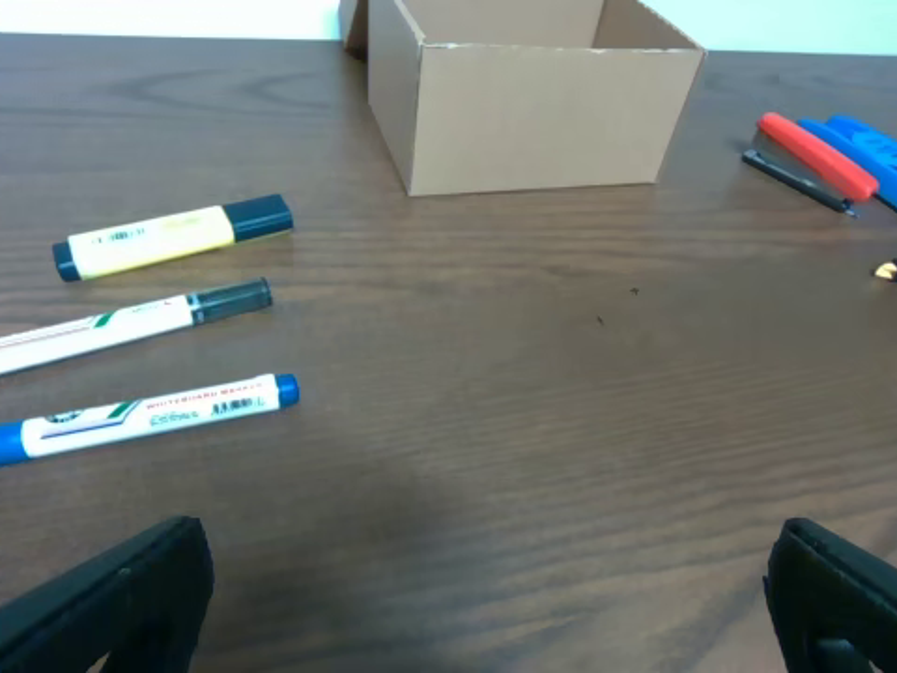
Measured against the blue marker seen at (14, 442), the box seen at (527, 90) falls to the right in the image.
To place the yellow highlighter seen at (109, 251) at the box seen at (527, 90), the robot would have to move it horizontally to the right in the image.
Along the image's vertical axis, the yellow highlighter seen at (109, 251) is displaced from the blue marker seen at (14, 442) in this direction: up.
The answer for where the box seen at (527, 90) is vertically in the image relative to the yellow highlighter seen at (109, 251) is up.
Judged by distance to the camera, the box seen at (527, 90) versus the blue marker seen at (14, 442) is farther.
